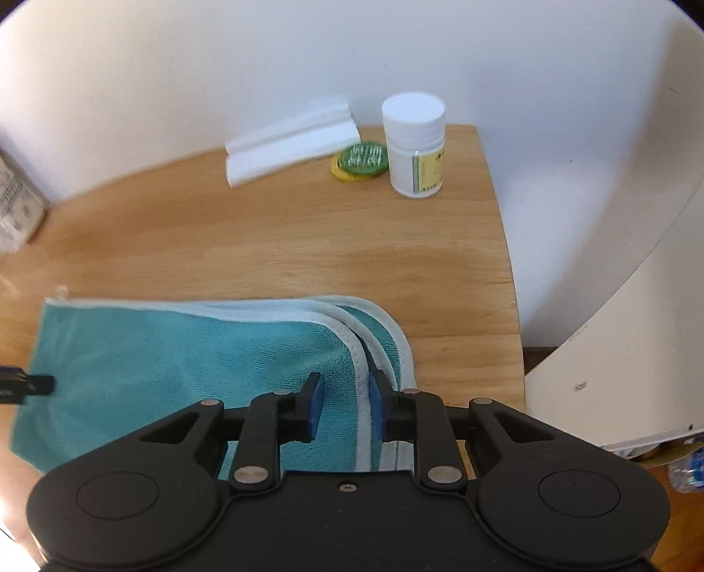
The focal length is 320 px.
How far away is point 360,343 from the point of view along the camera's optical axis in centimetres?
15.8

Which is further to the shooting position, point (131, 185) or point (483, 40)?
point (131, 185)

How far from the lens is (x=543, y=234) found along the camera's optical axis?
0.382 m

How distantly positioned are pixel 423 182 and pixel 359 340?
0.123 metres

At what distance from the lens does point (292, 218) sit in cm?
24.3

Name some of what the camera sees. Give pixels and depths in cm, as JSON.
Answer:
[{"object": "green tin", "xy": [362, 160], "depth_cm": 24.3}, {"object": "white pill bottle", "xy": [413, 145], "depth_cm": 18.5}, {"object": "towel", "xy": [175, 352], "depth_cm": 20.3}]

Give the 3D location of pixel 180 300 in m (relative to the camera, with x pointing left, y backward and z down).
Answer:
(0.123, -0.231, -0.001)

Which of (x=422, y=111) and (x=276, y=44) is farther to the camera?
(x=276, y=44)

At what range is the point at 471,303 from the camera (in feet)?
0.618

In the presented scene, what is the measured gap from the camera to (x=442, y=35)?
7.31 inches

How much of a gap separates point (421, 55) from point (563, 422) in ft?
1.569

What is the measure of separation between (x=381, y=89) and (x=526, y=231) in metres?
0.268

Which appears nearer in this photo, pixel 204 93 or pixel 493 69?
pixel 493 69

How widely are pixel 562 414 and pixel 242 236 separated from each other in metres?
0.470

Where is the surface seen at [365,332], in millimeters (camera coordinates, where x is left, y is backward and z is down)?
(-11, -164, 15)

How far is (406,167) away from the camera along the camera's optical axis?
20.5 cm

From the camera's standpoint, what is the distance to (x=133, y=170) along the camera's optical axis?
0.333m

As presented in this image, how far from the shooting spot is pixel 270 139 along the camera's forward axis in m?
0.275
